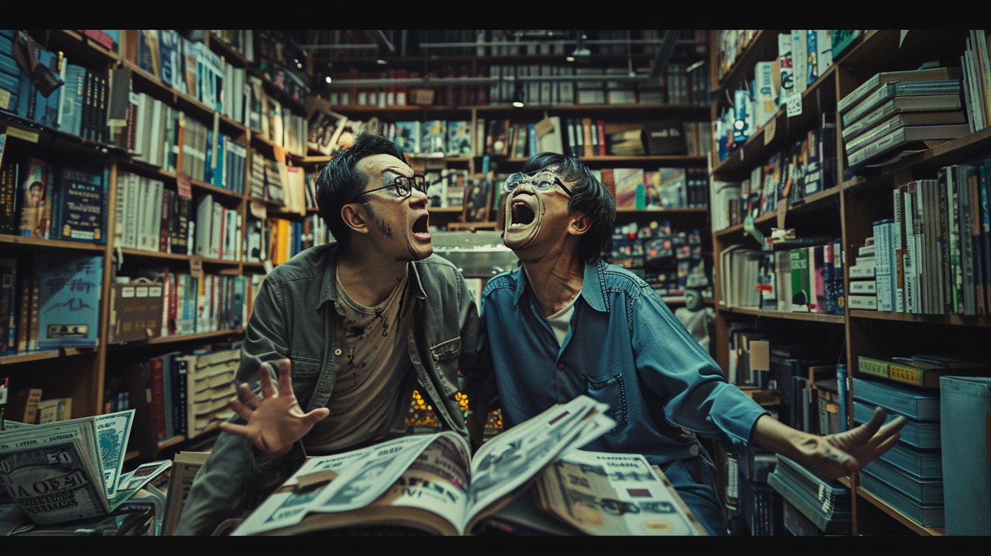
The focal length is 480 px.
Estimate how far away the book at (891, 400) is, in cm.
142.6
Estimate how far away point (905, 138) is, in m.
1.380
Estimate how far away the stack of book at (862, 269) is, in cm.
167.4
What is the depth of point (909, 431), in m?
1.347
